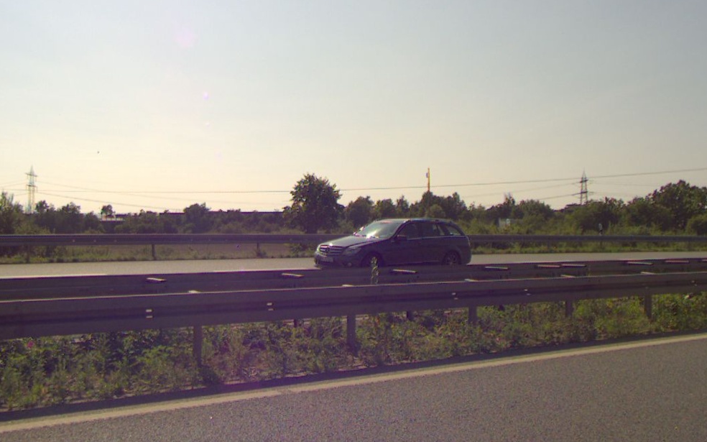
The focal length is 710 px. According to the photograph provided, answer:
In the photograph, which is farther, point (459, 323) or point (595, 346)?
point (459, 323)

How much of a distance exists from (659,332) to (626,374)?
9.48ft

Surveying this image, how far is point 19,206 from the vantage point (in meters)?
22.4

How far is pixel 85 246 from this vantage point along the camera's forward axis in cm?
2344

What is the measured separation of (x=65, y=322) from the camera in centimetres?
577

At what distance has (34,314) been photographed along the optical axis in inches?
223

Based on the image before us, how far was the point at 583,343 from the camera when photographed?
28.8 feet

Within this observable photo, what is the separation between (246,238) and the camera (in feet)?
80.7

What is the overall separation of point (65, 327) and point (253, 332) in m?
2.66

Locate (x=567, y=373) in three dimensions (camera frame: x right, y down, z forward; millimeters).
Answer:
(1971, 1373, 7140)

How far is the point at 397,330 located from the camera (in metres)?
9.07

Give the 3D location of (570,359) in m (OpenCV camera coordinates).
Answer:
(2.16, 1.36, 7.71)

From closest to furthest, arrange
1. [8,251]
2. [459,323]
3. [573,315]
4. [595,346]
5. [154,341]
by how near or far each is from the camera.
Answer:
[154,341]
[595,346]
[459,323]
[573,315]
[8,251]

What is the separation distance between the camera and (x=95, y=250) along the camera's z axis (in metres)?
20.8

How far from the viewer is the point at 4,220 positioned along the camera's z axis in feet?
71.3

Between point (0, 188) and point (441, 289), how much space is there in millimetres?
18150

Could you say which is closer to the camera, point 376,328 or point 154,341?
point 154,341

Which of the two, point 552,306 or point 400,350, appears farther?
point 552,306

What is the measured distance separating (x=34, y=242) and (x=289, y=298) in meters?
18.0

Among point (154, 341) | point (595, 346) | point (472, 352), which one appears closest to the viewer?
point (154, 341)

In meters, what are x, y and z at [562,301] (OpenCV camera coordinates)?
(2.92, 1.10, 10.83)

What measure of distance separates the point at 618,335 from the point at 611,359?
5.97 feet

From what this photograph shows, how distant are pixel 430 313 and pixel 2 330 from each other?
616cm
